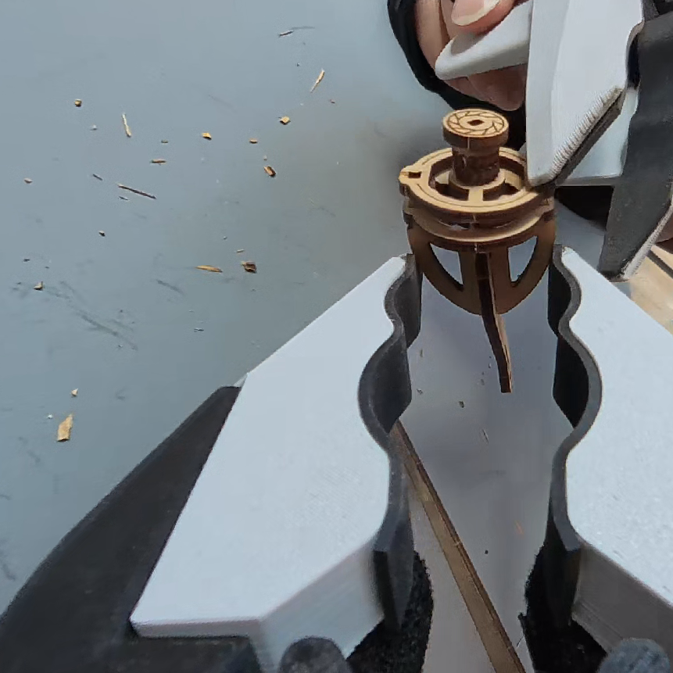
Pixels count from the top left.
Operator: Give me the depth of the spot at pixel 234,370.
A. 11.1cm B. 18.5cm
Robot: B.
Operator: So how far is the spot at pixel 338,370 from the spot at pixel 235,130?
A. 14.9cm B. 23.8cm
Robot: A.
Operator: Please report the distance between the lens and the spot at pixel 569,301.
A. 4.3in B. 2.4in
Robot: A.
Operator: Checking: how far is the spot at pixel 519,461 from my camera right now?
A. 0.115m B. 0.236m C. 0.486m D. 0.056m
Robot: B.
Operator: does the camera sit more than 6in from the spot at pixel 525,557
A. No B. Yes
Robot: B.
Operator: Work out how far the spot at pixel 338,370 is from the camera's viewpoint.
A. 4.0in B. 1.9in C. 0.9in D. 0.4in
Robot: A.
